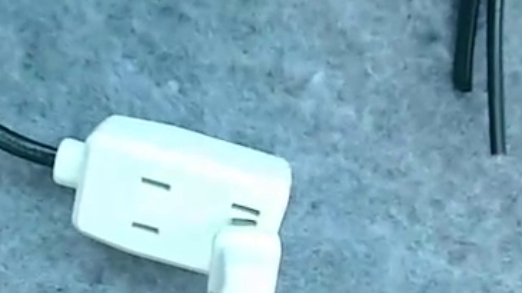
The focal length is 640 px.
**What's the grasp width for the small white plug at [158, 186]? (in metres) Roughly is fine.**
Looks like 0.03 m.

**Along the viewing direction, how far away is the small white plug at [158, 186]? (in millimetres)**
Somewhere near 153 mm.

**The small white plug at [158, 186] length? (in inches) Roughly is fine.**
About 2 in, I think.

